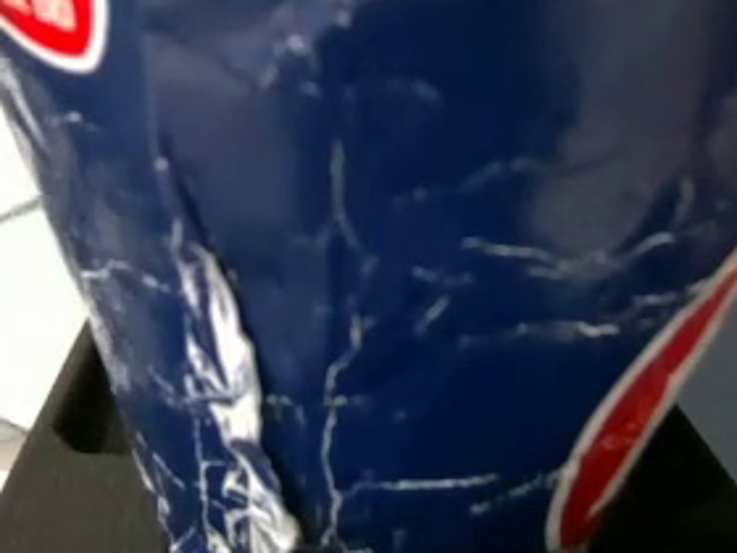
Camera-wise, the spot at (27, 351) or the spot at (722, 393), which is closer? The spot at (722, 393).
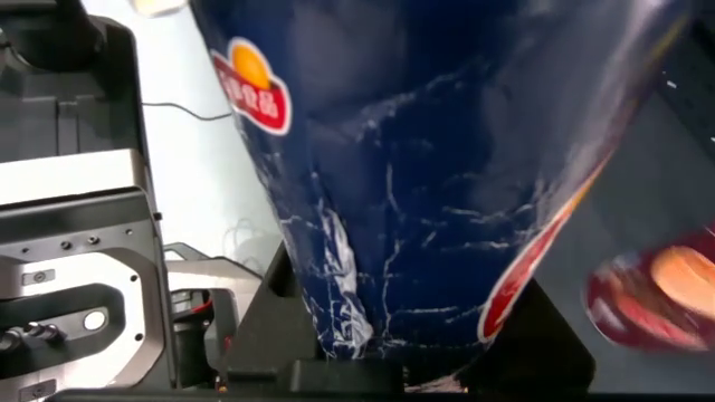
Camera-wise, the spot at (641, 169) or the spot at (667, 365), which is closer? The spot at (667, 365).
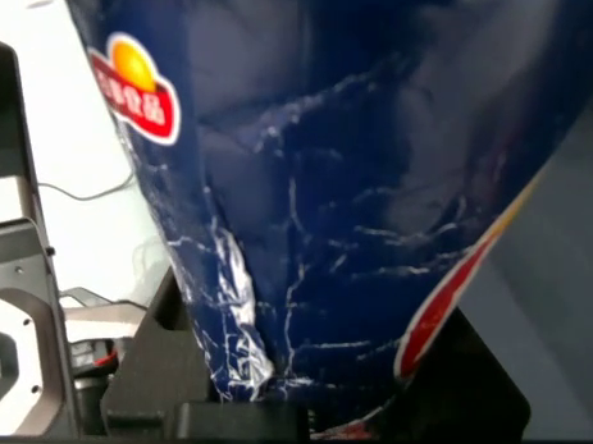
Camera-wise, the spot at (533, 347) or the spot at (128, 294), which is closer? The spot at (533, 347).
